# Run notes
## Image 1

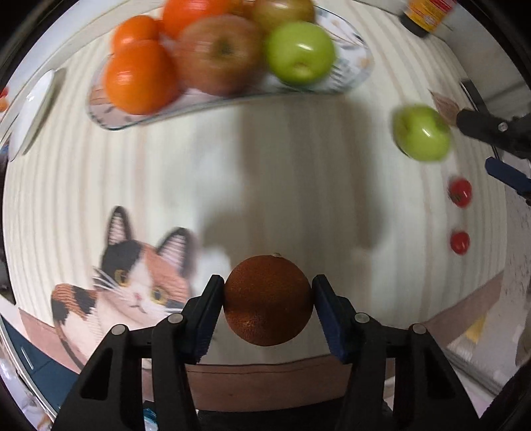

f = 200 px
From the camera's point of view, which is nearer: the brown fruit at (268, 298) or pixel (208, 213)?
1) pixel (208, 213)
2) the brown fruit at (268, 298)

2)

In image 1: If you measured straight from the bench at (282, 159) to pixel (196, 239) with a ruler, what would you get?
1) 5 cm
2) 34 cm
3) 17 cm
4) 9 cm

4)

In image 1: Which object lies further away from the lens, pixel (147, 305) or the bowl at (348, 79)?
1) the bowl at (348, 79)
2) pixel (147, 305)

2)

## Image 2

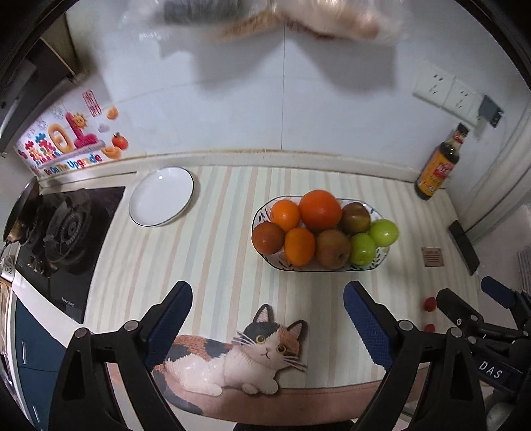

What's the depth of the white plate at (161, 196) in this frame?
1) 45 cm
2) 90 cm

1)

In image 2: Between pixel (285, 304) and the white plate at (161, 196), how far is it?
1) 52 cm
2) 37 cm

2)

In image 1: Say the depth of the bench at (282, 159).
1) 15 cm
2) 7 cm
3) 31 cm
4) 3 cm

1)

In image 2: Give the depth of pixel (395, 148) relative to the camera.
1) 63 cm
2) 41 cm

2)

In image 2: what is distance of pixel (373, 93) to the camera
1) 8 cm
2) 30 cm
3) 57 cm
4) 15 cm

2)

